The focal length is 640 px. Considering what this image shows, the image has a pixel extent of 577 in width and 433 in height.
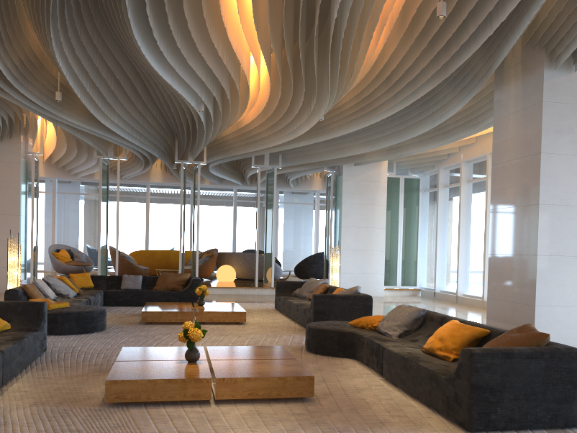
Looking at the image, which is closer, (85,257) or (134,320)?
(134,320)

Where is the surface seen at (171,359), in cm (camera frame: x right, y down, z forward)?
(-105, 128, 571)

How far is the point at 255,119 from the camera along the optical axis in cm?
1389

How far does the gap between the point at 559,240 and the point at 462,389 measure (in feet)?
13.5

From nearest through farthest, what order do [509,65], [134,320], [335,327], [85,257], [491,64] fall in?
[335,327], [491,64], [509,65], [134,320], [85,257]

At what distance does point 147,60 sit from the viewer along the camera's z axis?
845 cm

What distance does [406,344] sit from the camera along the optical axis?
6.33 meters

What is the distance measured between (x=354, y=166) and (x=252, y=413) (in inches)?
513

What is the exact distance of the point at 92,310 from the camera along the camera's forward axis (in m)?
8.87

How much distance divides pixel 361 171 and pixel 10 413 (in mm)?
13539

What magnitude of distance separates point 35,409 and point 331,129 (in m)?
9.23

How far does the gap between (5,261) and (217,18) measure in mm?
9801

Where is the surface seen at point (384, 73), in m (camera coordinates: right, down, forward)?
(1.45, -2.14, 9.75)

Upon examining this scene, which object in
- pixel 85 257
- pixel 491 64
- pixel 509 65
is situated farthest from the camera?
pixel 85 257

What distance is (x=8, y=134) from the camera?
15806 millimetres

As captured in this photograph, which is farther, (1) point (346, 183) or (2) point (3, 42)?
(1) point (346, 183)

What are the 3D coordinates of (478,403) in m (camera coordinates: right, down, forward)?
(1.29, 1.27, 4.20)

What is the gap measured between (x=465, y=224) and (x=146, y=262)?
33.8 ft

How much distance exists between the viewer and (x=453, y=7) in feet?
23.4

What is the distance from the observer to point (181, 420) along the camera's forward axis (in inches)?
176

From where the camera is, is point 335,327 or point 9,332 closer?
point 9,332

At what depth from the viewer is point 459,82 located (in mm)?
9553

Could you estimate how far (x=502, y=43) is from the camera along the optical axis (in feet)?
23.9
